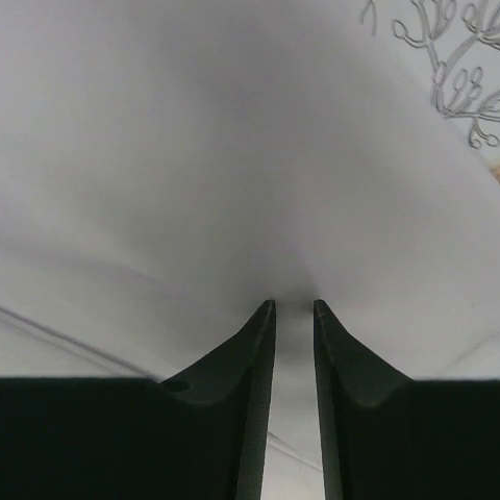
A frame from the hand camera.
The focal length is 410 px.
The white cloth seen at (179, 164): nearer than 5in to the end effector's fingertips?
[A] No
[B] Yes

[B] Yes

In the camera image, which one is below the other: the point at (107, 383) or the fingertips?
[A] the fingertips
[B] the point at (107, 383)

[B] the point at (107, 383)

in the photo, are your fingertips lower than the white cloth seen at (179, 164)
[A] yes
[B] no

[A] yes

